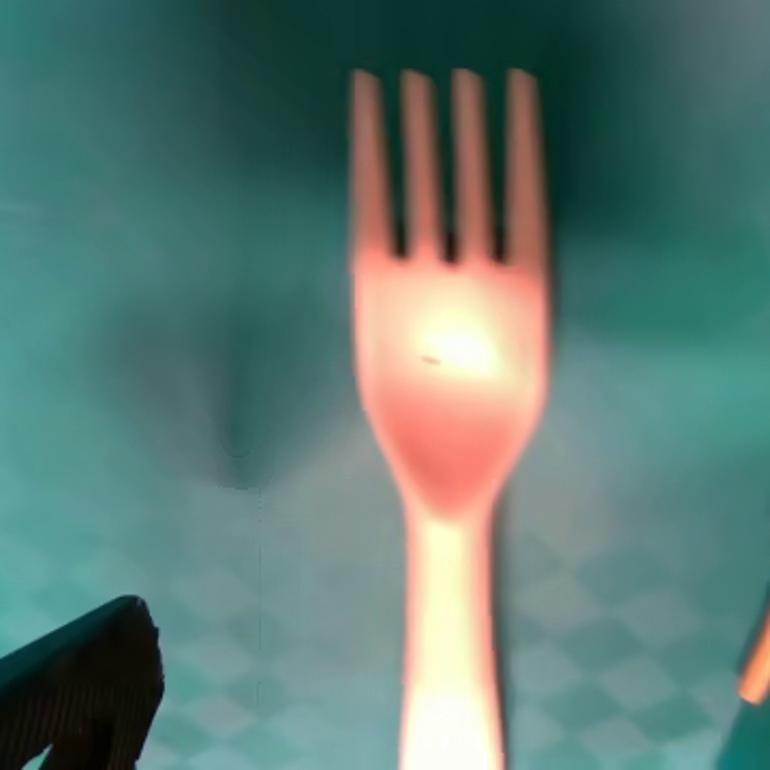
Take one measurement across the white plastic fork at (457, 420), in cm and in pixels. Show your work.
Physical span: about 2.4 cm
Edge pixels: (368, 420), (537, 420)
Span in the image = 537 - 368 = 169 px
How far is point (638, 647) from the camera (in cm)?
12.6
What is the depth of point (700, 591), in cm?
11.9
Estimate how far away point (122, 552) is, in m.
0.124
